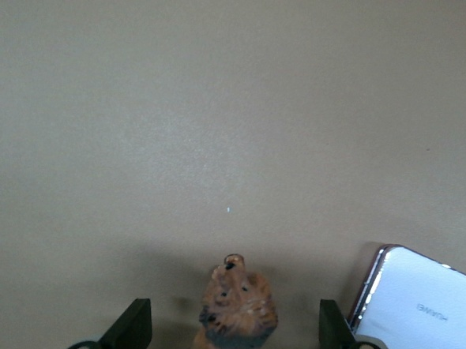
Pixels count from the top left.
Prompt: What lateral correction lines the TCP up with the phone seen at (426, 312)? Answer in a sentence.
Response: The left-right offset of the phone seen at (426, 312) with respect to the end effector is 11.4 centimetres right.

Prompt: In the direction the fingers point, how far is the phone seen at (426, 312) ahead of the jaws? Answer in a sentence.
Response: The forward offset of the phone seen at (426, 312) from the gripper's fingertips along the gripper's pointing direction is 1.8 centimetres.

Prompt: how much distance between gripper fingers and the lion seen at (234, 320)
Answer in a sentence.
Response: The gap between the jaw tips and the lion seen at (234, 320) is about 4.7 centimetres.

